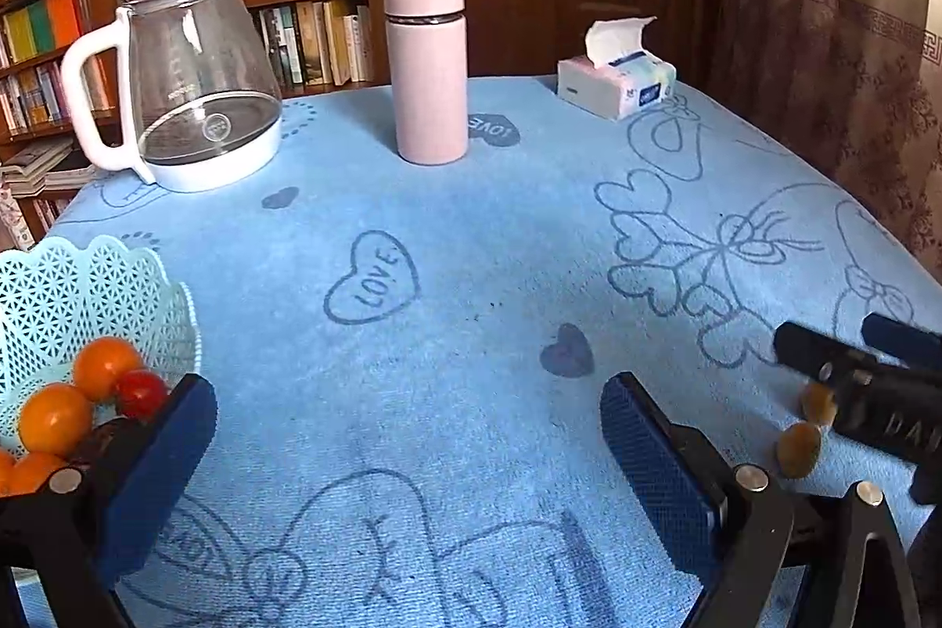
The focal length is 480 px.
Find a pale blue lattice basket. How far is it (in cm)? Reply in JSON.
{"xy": [2, 337], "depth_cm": 22.2}
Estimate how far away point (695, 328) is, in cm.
24.3
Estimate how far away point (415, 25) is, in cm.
34.1
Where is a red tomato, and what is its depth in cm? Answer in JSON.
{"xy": [142, 393], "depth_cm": 19.3}
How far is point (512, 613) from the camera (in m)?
0.136
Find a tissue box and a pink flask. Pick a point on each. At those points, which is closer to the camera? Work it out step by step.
Tissue box: pixel (615, 90), depth: about 45.1 cm
Pink flask: pixel (424, 1), depth: about 32.7 cm
Comparison: 32.7 < 45.1
Closer: pink flask
